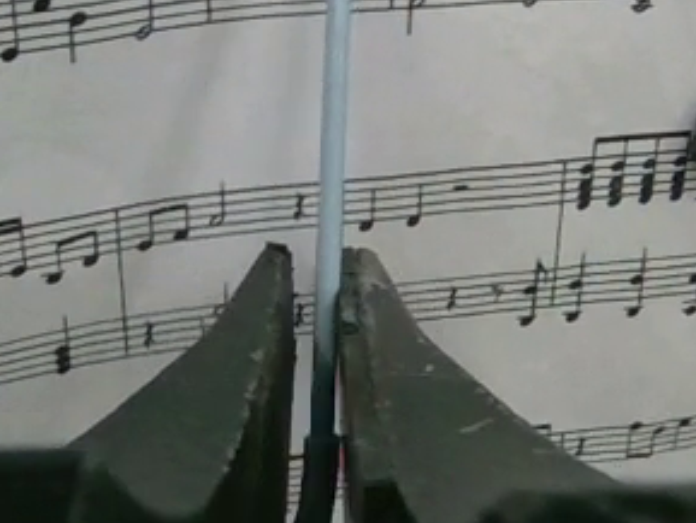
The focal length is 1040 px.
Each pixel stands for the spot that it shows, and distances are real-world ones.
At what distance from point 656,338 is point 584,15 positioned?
0.063m

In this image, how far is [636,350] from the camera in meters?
0.188

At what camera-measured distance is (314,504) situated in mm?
128

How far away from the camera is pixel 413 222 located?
16.4 centimetres

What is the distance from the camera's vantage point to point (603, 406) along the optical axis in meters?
0.193

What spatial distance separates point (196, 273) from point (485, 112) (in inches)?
1.96

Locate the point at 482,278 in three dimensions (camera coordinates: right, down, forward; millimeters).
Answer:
(22, 2, 173)

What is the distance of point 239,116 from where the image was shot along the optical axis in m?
0.147

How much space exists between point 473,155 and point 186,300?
0.160ft

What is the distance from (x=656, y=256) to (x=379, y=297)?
0.073 meters

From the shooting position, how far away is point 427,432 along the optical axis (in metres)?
0.085

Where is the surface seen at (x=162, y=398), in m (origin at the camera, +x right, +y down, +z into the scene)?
(-0.016, 0.012, 0.093)

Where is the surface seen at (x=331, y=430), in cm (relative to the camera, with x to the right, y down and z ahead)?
(-0.2, 1.9, 12.3)

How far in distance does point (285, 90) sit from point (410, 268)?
0.038 meters

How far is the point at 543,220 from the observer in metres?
0.170

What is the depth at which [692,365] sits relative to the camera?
0.193m

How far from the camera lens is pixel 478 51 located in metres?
0.153

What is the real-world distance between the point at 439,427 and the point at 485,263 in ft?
0.287
